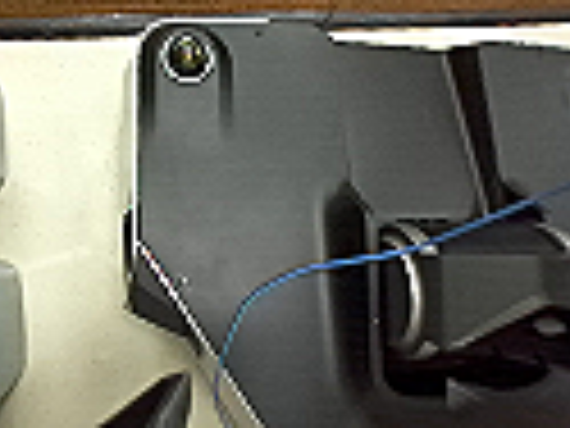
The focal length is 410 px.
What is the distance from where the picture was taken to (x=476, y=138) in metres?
0.56

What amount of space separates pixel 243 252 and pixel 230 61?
21.7cm

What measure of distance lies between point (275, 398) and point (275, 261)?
13.2 centimetres

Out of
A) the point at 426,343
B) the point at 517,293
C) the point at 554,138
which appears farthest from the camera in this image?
the point at 554,138

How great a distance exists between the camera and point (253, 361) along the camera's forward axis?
40.2cm

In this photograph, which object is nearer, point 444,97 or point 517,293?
point 517,293

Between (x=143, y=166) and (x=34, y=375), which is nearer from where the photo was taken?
(x=143, y=166)

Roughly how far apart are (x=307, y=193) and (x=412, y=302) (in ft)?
0.50

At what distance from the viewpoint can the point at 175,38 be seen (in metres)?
0.43

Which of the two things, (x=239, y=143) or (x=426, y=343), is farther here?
(x=239, y=143)

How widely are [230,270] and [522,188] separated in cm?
37.3

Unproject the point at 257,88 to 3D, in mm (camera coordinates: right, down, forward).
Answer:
(-31, -141, 465)

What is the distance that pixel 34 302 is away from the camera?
1.650 ft

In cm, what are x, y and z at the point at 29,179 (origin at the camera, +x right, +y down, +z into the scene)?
(-32.5, -4.4, 49.8)

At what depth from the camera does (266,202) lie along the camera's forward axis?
440 millimetres

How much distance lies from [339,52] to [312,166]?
0.592 feet

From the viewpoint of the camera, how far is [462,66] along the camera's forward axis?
572mm

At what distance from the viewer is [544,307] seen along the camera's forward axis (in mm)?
308

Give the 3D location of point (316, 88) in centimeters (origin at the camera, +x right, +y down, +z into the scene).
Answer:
(3.6, -14.4, 48.0)

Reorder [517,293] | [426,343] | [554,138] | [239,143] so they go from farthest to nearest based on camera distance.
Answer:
[554,138], [239,143], [426,343], [517,293]

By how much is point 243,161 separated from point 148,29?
172 millimetres

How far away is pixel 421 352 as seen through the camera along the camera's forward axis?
1.272 feet

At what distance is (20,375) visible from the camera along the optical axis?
1.679 feet
